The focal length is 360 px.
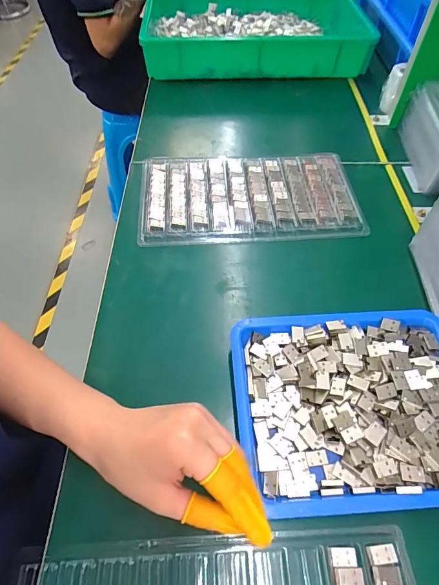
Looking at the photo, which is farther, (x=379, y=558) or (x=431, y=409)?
(x=431, y=409)

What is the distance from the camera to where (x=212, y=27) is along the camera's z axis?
85.3 centimetres

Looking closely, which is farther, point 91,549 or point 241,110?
point 241,110

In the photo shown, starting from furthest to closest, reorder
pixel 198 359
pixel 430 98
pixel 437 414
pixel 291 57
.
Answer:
pixel 291 57 > pixel 430 98 > pixel 198 359 > pixel 437 414

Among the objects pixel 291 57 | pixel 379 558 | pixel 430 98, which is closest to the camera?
pixel 379 558

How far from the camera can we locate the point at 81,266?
1450mm

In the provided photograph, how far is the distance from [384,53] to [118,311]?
0.68m

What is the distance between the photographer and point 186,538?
0.28m

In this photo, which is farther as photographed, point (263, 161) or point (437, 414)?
point (263, 161)

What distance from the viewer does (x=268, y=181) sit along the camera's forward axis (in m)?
0.52

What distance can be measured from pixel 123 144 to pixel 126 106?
0.26 meters

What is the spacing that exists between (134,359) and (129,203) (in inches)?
9.23

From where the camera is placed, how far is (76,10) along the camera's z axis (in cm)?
94.4

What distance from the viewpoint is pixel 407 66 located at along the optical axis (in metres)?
0.57

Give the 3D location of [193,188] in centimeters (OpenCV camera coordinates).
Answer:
(-3.6, -14.8, 51.6)

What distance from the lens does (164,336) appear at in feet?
1.28

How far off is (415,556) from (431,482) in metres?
0.06

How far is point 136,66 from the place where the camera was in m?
0.96

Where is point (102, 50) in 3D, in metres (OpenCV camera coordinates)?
(-0.320, -0.662, 0.987)

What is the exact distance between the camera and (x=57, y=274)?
1.42 metres

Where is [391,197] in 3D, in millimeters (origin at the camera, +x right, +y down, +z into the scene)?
(244, -134, 513)

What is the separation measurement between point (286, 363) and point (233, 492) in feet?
0.49

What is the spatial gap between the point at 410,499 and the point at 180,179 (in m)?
0.46
